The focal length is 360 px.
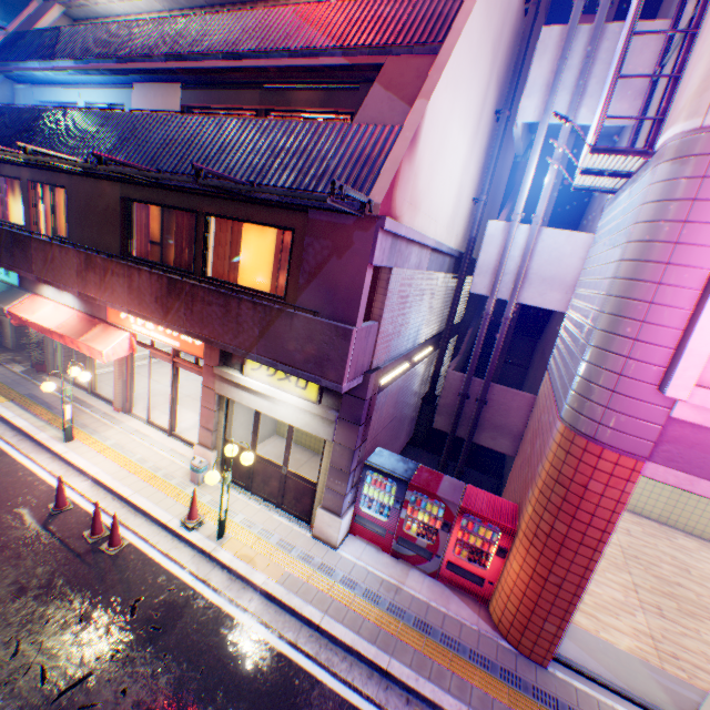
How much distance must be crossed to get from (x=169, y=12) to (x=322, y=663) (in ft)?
65.5

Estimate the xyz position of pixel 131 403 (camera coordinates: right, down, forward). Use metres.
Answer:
(-7.67, 1.66, 12.18)

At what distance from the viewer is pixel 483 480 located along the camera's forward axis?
40.2 ft

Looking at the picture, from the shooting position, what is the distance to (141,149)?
809 centimetres

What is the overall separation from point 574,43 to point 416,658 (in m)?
13.9

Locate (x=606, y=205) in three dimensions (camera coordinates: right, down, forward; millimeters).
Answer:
(6160, -3658, 8703)

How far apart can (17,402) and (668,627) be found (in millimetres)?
18964

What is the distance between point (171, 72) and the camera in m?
9.46

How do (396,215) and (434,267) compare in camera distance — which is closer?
(396,215)

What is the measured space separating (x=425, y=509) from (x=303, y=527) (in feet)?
9.99

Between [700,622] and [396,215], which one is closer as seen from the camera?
[396,215]

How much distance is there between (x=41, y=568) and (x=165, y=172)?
826cm

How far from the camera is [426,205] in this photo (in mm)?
7602

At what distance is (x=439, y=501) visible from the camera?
25.9 feet

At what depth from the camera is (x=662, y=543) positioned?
35.6 ft

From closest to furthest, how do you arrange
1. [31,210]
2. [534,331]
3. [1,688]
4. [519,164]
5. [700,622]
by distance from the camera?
1. [1,688]
2. [700,622]
3. [31,210]
4. [534,331]
5. [519,164]

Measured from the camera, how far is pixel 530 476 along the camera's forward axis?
7.28m

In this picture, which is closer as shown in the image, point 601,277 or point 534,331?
point 601,277

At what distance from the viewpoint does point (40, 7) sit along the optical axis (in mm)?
13969

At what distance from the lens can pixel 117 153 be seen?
829 cm

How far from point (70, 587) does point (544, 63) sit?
15662 millimetres

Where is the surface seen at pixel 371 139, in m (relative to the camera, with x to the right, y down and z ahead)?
(0.28, -3.82, 6.28)

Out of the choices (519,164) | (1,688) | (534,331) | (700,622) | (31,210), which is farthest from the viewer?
(519,164)
